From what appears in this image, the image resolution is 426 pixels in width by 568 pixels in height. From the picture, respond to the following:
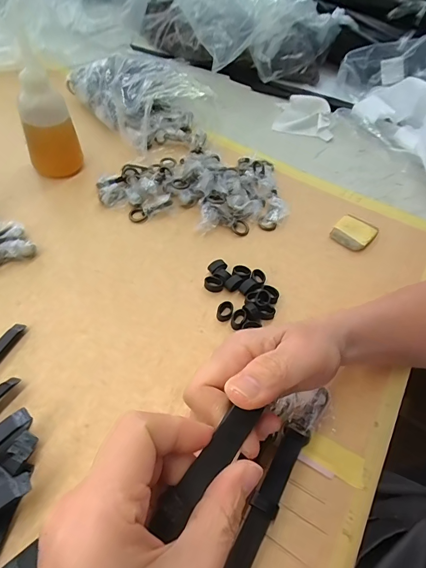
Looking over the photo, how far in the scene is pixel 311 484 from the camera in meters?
0.268

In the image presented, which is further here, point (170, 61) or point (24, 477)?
point (170, 61)

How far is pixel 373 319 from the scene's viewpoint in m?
0.283

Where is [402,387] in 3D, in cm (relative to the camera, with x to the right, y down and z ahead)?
(17.4, 9.5, 32.0)

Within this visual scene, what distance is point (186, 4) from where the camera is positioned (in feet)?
2.083

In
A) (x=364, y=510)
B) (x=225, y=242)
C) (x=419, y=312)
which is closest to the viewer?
(x=364, y=510)

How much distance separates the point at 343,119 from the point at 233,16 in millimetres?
283

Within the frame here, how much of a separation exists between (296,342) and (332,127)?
20.65 inches

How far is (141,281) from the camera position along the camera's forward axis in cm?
38.3

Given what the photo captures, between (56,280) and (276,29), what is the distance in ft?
2.079

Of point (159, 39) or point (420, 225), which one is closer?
point (420, 225)

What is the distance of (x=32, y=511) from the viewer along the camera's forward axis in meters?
0.246

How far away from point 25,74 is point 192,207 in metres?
0.243

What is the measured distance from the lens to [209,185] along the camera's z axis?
0.441m

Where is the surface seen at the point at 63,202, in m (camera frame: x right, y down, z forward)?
(-0.194, -0.106, 0.452)

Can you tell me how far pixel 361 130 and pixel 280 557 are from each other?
0.600m

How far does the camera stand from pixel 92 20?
0.658 m

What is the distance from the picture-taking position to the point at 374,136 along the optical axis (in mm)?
557

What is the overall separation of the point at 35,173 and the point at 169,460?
0.452 metres

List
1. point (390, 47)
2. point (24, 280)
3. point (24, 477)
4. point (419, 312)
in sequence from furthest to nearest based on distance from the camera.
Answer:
point (390, 47) > point (24, 280) > point (419, 312) > point (24, 477)

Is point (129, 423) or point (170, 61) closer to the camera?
point (129, 423)

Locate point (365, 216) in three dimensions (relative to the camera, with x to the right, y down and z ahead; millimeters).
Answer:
(207, -92, 472)

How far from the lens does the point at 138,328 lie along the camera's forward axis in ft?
1.136
